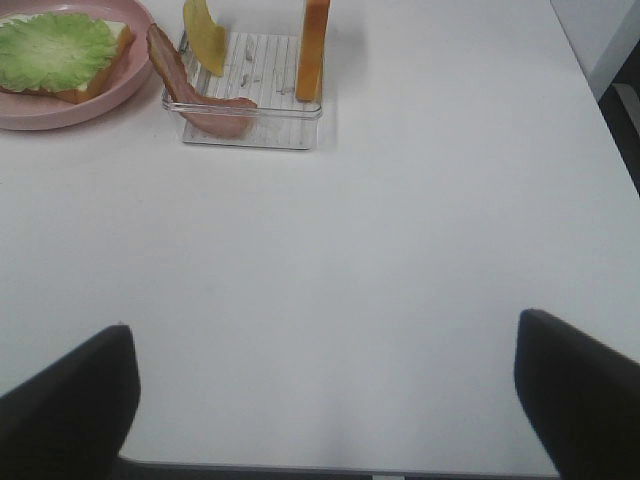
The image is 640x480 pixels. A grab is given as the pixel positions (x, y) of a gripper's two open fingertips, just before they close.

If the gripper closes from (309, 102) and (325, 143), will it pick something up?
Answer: No

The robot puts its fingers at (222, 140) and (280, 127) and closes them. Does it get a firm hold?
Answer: No

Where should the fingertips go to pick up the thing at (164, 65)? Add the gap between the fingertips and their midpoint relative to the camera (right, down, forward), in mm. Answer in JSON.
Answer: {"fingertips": [[152, 99], [260, 99]], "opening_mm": 90, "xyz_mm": [-96, -104, 427]}

